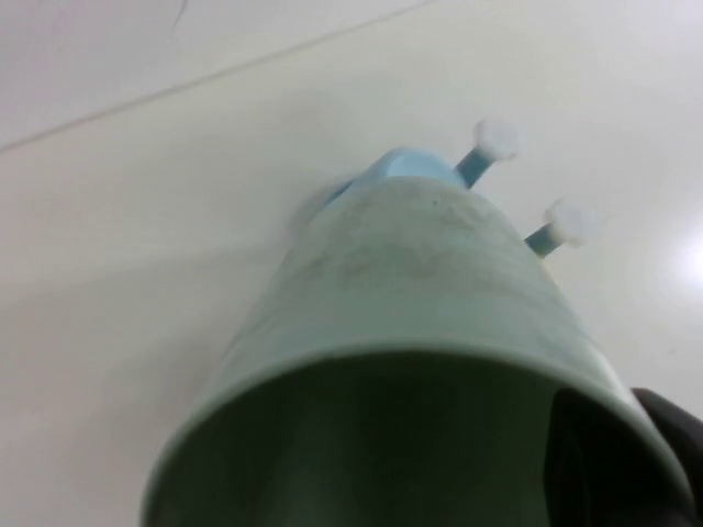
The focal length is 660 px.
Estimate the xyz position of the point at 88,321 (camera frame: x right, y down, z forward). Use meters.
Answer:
(-0.180, 0.034, 0.465)

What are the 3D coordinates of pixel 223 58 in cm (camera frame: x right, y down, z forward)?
(-10.7, -18.5, 57.5)

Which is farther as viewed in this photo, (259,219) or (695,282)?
(695,282)

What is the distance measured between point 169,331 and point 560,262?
1.137 ft

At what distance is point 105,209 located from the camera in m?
0.505

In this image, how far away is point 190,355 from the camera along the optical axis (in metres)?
0.474

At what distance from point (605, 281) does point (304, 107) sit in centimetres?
31.5

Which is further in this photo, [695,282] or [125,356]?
[695,282]

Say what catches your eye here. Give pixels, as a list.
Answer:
- cup [417, 318]

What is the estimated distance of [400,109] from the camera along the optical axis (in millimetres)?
630

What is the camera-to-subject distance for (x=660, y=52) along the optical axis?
2.559 feet

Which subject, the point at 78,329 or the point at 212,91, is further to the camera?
the point at 212,91

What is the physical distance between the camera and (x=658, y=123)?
0.722m

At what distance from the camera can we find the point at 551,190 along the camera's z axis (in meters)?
0.637

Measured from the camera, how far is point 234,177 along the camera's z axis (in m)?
0.548

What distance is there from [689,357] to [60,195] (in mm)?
541

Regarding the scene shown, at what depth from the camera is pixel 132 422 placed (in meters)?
0.444

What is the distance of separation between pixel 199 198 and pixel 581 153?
0.385 metres
